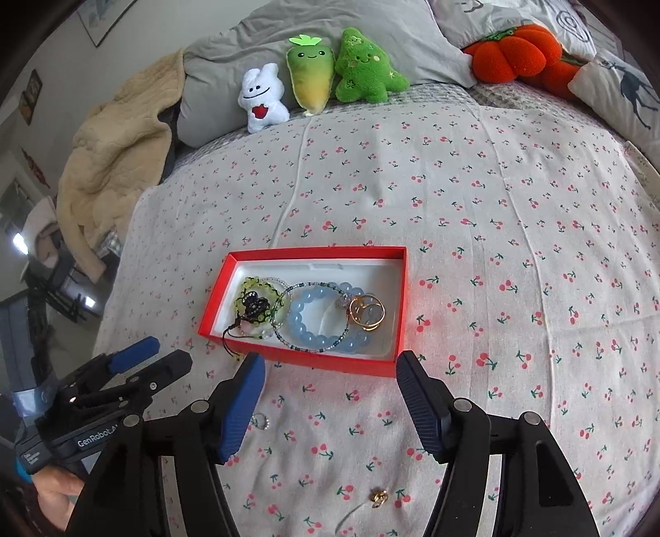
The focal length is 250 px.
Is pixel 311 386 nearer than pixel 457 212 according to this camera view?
Yes

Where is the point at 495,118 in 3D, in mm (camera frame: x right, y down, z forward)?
(272, -285, 284)

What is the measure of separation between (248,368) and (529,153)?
1.377 feet

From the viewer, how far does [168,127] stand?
57.8cm

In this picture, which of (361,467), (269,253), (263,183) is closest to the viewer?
(361,467)

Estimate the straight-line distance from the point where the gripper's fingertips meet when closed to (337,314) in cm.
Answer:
7.4

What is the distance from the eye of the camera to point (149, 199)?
1.824 feet

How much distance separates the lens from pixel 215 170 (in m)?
0.429

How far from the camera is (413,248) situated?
0.243 m

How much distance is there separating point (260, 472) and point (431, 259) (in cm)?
25.8

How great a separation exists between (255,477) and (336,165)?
39.4 centimetres

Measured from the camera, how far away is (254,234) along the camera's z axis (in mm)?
329

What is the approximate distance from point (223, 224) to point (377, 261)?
27.3cm

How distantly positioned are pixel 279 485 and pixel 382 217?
28.8 cm

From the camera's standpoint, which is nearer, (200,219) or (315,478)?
(315,478)

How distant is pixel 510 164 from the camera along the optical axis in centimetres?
25.2

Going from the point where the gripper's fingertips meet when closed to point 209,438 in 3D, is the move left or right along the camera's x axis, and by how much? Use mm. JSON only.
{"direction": "left", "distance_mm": 39}

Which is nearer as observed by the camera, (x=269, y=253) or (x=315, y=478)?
(x=315, y=478)

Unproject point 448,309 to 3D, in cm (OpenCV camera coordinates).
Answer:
(10.4, 1.7, 20.9)

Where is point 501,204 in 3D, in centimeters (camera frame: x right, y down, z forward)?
(20.4, -10.2, 24.2)

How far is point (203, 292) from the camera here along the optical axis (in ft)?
1.011

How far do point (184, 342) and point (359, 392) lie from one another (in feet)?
0.727

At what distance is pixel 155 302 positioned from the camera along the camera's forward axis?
0.341m

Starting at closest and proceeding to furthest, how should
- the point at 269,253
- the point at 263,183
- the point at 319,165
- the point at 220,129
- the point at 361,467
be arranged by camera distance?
the point at 361,467
the point at 269,253
the point at 319,165
the point at 263,183
the point at 220,129

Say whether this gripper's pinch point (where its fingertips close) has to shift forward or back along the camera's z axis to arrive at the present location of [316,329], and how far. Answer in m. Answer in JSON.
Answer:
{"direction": "forward", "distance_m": 0.073}

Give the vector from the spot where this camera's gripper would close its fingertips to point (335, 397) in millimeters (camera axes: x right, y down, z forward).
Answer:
(2, 54, 71)

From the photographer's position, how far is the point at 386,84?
16.12 inches
